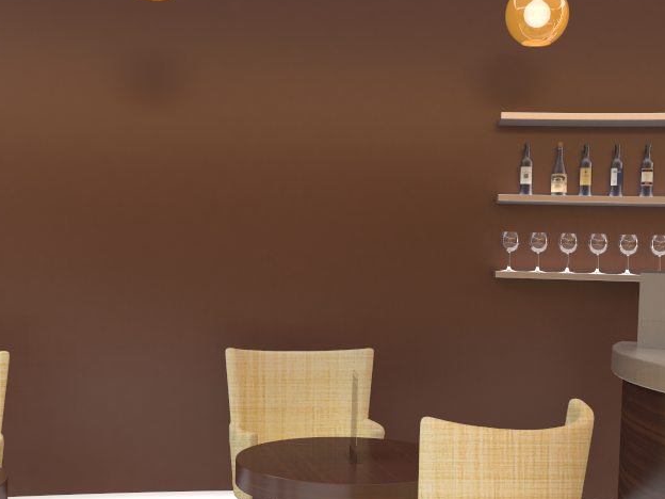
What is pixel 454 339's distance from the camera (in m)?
5.45

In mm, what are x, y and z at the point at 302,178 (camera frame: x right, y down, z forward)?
(-172, -403, 5451)

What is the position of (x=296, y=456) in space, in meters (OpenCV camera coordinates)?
(-0.14, 0.81, 3.64)

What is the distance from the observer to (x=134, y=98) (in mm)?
5323

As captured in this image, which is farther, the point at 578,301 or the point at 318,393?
the point at 578,301

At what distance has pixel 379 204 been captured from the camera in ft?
17.9

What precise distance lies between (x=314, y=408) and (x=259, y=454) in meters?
1.03

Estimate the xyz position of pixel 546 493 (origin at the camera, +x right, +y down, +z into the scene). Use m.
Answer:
(0.61, 0.69, 2.64)

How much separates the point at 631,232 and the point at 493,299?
85 centimetres

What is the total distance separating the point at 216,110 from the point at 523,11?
1848 mm

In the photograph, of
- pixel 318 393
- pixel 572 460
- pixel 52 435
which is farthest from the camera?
pixel 52 435

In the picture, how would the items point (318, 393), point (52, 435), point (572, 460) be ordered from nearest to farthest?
point (572, 460)
point (318, 393)
point (52, 435)

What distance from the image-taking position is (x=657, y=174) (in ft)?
17.3

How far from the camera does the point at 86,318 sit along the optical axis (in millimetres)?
5259

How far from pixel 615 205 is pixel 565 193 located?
302 millimetres

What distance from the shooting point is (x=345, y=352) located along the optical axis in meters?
4.68

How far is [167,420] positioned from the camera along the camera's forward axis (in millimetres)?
5341

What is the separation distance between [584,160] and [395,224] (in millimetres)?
1112

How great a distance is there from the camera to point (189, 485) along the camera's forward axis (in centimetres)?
536

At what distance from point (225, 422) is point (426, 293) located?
138 cm

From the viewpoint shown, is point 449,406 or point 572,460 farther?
point 449,406

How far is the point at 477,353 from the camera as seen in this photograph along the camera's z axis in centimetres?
544
